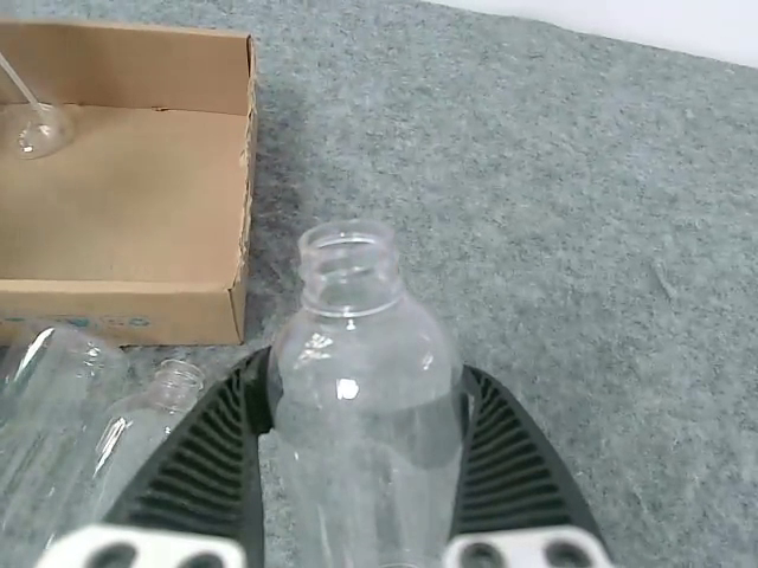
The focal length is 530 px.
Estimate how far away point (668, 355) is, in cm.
27.2
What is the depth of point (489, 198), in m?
0.313
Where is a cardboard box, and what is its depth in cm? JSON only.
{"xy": [124, 225], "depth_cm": 27.5}
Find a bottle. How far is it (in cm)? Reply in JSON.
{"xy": [367, 397], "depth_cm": 11.9}
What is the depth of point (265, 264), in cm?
27.4
